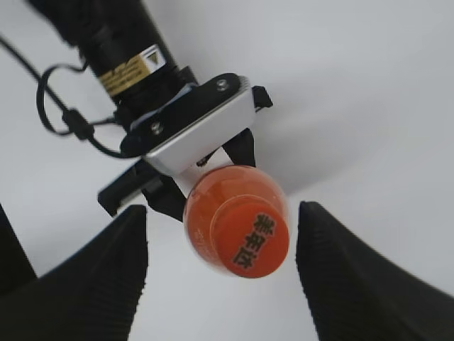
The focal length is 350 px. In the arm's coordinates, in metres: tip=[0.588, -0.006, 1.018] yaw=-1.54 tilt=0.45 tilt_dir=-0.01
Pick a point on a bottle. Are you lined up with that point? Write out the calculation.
Bottle: at (235, 222)
Going straight down, the gripper lands at: (224, 224)
Offset right in the picture ≈ 0.005 m
Offset up in the picture ≈ 0.001 m
Picture right, in the arm's axes = (cos(yaw), sin(yaw)) = (cos(-1.54), sin(-1.54)) = (0.031, -1.000)
Picture up, in the arm's axes = (-sin(yaw), cos(yaw)) = (1.000, 0.031)
Move = offset right × picture right + offset up × picture up = 0.005 × (0.031, -1.000) + 0.001 × (1.000, 0.031) = (0.001, -0.005) m
New position = tip + move = (0.588, -0.006) + (0.001, -0.005) = (0.589, -0.011) m
Length of the move = √(0.001² + (-0.005)²) = 0.005 m
Lined up (within 0.02 m)? 0.005 < 0.02, so yes
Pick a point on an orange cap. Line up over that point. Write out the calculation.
Orange cap: at (251, 238)
Going straight down, the gripper lands at: (224, 224)
Offset right in the picture ≈ 0.011 m
Offset up in the picture ≈ -0.005 m
Picture right, in the arm's axes = (cos(yaw), sin(yaw)) = (cos(-1.54), sin(-1.54)) = (0.031, -1.000)
Picture up, in the arm's axes = (-sin(yaw), cos(yaw)) = (1.000, 0.031)
Move = offset right × picture right + offset up × picture up = 0.011 × (0.031, -1.000) + (-0.005) × (1.000, 0.031) = (-0.005, -0.011) m
New position = tip + move = (0.588, -0.006) + (-0.005, -0.011) = (0.583, -0.017) m
Length of the move = √((-0.005)² + (-0.011)²) = 0.012 m
Lined up to begin with (within 0.02 m)? 0.012 < 0.02, so yes
